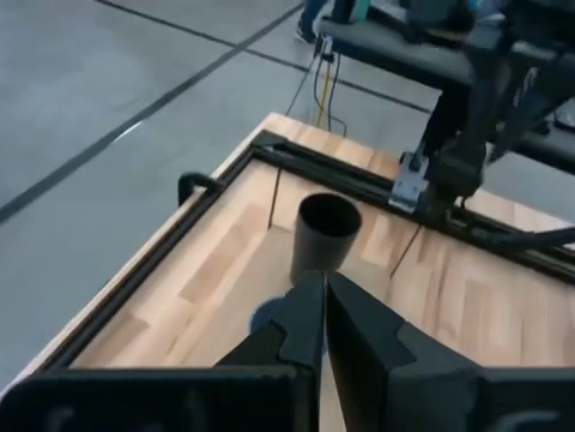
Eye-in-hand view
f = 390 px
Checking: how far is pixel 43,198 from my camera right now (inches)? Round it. 69 inches
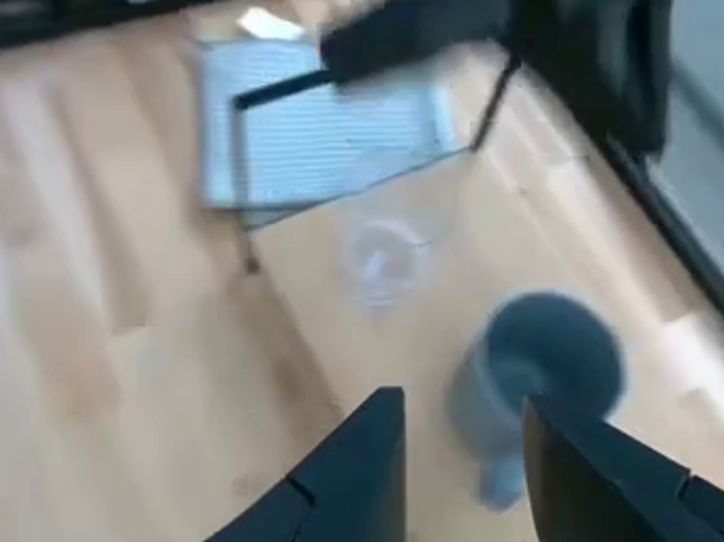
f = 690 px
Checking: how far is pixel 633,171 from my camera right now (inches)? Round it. 24 inches
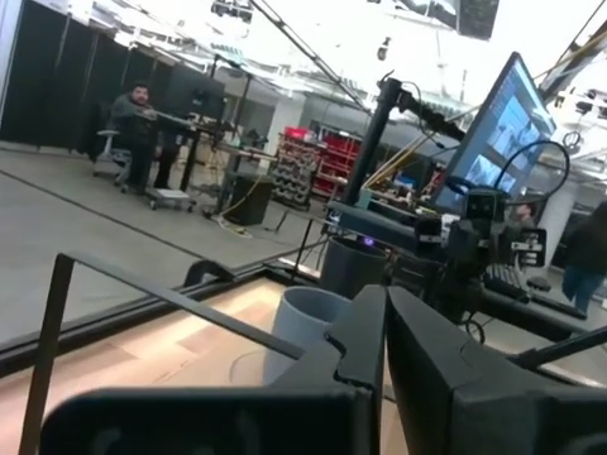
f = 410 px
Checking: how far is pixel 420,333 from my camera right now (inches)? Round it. 3 inches
